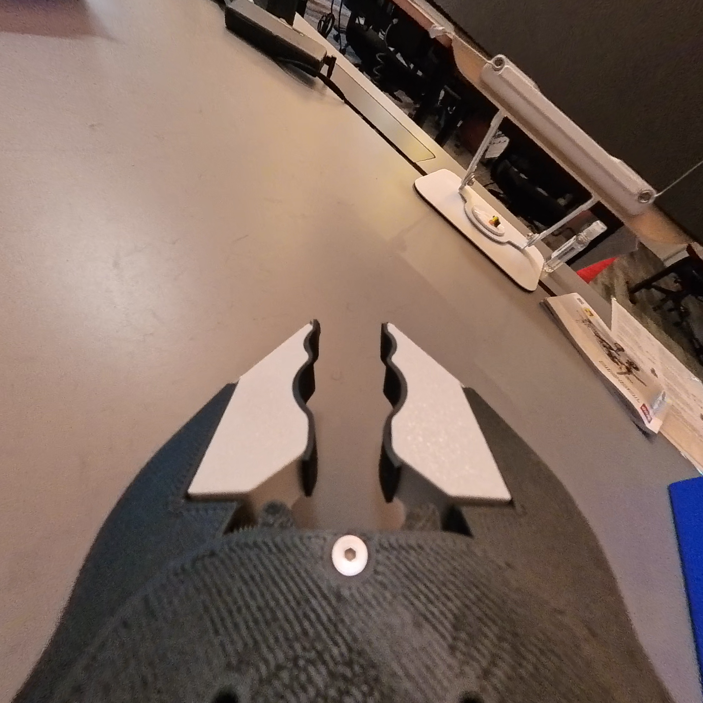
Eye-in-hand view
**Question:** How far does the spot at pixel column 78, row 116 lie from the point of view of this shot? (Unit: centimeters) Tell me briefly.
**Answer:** 20.4 cm or so.

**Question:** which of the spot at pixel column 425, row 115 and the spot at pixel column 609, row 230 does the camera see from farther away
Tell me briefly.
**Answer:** I think the spot at pixel column 425, row 115.

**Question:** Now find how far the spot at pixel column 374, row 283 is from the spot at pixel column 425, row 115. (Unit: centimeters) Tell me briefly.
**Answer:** Around 203.0 cm.

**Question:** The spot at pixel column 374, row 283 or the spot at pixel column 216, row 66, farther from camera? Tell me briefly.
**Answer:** The spot at pixel column 216, row 66, it's more distant.

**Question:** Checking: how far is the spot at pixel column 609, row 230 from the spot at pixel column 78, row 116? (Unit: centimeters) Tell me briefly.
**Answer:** Just about 196.9 cm.

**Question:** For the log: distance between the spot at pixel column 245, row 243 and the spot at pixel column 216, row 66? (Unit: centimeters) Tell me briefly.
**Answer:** About 27.2 cm, straight-line.

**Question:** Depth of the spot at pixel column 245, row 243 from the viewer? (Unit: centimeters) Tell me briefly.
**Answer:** Looks like 21.4 cm.

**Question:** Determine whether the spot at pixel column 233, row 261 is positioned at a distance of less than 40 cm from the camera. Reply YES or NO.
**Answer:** YES

